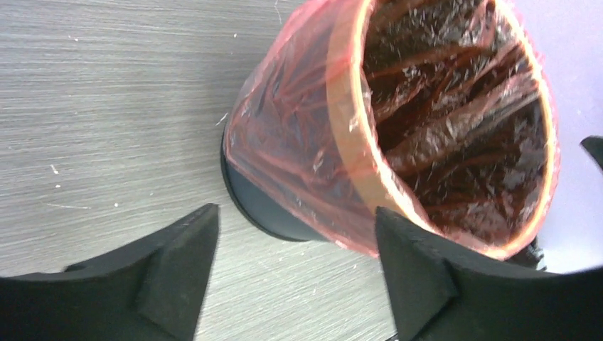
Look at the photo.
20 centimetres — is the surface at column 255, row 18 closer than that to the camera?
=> no
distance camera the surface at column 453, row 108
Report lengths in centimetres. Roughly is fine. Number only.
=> 32
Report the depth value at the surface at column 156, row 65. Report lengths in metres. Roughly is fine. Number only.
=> 0.37
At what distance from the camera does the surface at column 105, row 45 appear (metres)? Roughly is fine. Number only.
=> 0.35
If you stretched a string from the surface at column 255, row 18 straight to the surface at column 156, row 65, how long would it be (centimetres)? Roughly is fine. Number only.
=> 16
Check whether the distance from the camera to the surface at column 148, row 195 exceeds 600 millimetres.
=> no
